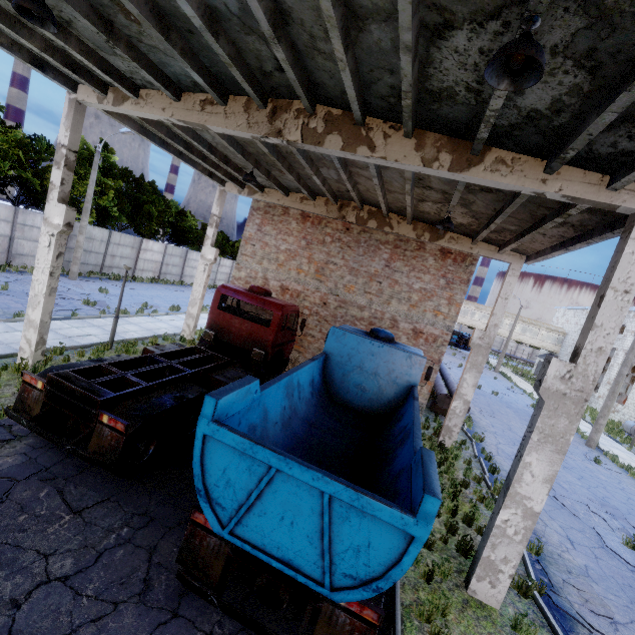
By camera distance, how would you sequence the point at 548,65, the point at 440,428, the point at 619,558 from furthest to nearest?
1. the point at 440,428
2. the point at 619,558
3. the point at 548,65

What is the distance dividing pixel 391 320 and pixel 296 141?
8.93 m

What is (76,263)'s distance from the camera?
2133 cm

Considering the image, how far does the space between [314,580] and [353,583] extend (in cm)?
44

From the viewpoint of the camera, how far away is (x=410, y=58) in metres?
4.17

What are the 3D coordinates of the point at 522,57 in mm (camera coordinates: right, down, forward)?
(1976, -2507, 3100)

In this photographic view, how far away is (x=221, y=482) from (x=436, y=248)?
40.3 feet

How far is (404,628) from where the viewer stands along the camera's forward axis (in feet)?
17.1

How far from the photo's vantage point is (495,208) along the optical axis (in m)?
8.76

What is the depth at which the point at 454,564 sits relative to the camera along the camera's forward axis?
6.40 metres

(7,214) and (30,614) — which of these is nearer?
(30,614)

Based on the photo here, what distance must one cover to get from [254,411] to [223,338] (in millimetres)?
7278

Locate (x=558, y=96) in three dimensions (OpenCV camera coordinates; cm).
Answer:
(319, -292, 425)

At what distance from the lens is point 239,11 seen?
484cm

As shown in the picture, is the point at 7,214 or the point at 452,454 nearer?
the point at 452,454

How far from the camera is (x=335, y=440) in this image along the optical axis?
6.91 meters

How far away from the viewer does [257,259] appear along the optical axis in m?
15.7

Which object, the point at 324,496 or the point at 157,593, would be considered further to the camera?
the point at 157,593

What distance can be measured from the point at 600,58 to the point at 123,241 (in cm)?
2959

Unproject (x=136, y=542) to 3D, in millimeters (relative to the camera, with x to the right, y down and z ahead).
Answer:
(-2985, 3714, 5281)

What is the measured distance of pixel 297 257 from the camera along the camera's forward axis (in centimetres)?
1510

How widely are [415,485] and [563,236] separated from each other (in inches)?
343

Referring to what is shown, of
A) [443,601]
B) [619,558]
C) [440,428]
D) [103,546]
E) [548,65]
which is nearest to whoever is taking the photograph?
[548,65]
